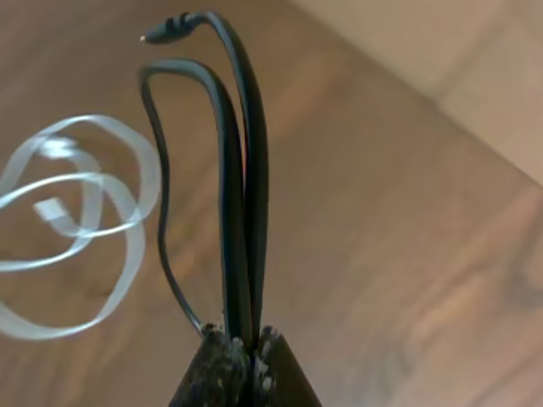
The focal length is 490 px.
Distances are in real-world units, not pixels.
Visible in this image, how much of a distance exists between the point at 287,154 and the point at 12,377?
0.29 metres

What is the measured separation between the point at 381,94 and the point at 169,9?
210 mm

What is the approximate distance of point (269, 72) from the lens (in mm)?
435

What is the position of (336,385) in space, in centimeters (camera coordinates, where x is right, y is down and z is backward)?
(4.9, 13.9, -37.3)

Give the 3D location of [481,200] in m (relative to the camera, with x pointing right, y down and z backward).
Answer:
(0.172, -0.002, -0.412)

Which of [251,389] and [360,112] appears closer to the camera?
[251,389]

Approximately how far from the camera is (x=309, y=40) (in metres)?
0.44

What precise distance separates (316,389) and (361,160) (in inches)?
7.46

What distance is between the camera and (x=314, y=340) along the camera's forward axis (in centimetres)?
38.1

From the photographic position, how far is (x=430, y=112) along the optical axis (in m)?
0.43

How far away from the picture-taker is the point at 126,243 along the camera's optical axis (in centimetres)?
39.4

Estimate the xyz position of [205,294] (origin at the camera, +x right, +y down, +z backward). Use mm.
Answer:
(-54, 73, -386)

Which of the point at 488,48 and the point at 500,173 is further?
the point at 500,173

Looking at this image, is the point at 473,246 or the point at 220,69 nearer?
the point at 473,246

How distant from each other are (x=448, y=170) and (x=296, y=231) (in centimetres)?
13.9

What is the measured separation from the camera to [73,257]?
0.39 meters

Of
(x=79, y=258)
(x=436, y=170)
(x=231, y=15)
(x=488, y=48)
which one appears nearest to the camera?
(x=488, y=48)

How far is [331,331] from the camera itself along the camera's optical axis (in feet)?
1.26

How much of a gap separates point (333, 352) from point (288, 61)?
0.25 meters

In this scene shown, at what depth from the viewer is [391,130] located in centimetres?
42.5

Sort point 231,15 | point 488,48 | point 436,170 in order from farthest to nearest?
point 231,15 → point 436,170 → point 488,48

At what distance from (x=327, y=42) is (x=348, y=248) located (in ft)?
0.62

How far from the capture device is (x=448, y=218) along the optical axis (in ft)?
1.34
